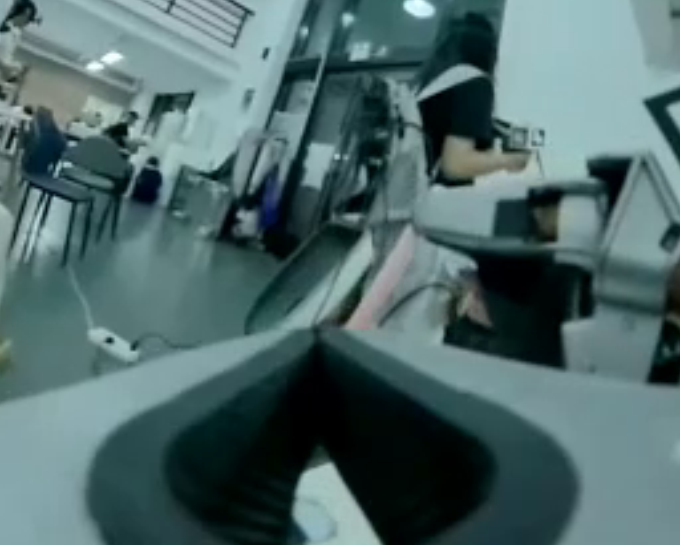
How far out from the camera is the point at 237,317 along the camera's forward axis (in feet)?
8.309

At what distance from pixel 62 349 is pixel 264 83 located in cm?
474.8

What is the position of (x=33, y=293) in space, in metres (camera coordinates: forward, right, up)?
(1.648, -1.408, -0.192)

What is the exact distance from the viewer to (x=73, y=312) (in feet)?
5.529

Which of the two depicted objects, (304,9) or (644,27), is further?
(304,9)

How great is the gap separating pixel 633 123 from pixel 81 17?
21.489 feet

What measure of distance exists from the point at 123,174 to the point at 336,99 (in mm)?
2832

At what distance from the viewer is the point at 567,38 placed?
8.358 ft

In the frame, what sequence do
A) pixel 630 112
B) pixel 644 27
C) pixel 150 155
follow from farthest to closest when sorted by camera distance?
pixel 150 155
pixel 630 112
pixel 644 27

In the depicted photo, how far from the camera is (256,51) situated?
531.4 centimetres

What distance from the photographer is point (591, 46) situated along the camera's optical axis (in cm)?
243.4

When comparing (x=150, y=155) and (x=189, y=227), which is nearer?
(x=189, y=227)

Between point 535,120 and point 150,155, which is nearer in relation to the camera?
point 535,120

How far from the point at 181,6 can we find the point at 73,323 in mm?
5398

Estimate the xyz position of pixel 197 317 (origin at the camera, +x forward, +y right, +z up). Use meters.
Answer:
(2.271, -0.789, -0.281)

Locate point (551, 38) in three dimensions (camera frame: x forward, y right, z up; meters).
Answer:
(2.624, 1.739, 1.721)

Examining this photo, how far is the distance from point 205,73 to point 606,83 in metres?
5.588

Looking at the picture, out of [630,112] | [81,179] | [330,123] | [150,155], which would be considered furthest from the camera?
[150,155]

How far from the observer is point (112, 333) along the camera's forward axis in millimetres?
1624

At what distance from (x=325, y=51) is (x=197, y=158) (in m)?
2.510

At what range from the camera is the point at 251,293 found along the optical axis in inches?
122.33

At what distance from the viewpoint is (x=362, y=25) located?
441.7 centimetres

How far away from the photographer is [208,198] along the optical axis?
4.848 m
